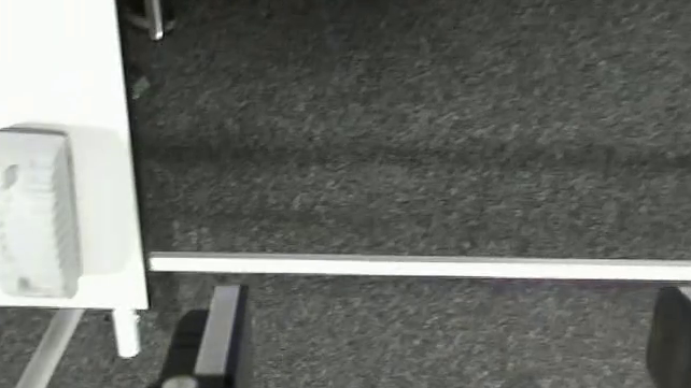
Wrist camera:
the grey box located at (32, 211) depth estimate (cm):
52.6
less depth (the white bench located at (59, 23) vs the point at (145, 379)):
white bench located at (59, 23)
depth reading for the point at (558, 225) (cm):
145.1
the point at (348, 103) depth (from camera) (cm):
133.0
